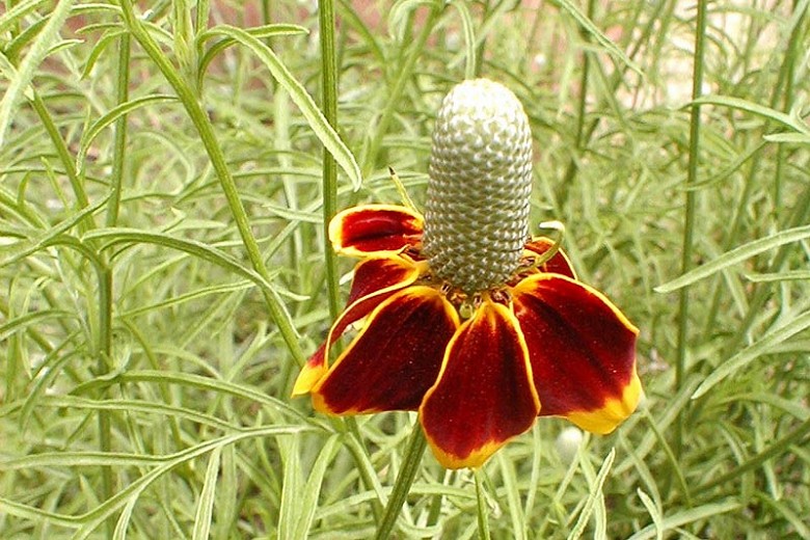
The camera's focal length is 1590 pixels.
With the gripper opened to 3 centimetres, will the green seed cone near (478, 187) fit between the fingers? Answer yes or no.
yes
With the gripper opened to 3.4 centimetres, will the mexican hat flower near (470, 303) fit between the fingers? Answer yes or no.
no
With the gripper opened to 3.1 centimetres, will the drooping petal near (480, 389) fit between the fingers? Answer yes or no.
yes
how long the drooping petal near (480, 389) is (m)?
roughly 0.022 metres
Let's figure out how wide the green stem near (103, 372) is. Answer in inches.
roughly 0.1 inches
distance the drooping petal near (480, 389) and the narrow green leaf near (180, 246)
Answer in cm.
roughly 4.9 centimetres
